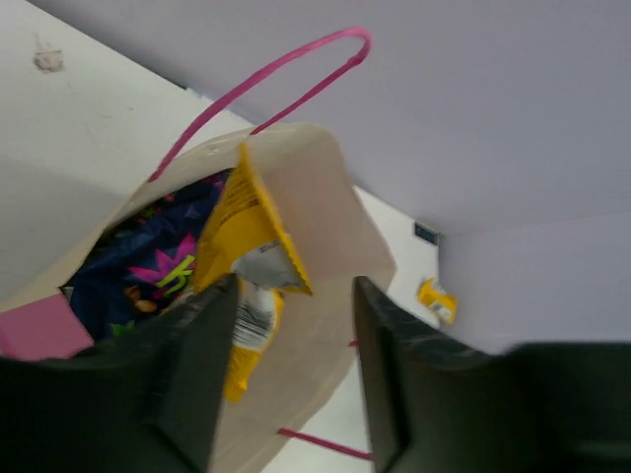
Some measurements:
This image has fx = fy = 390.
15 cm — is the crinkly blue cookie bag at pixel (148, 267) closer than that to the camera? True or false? false
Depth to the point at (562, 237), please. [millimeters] 811 mm
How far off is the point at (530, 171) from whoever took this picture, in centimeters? 63.7 cm
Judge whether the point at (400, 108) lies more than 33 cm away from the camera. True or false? true
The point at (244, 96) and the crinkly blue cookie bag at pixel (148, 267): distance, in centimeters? 30.2 cm
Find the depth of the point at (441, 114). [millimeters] 517 mm
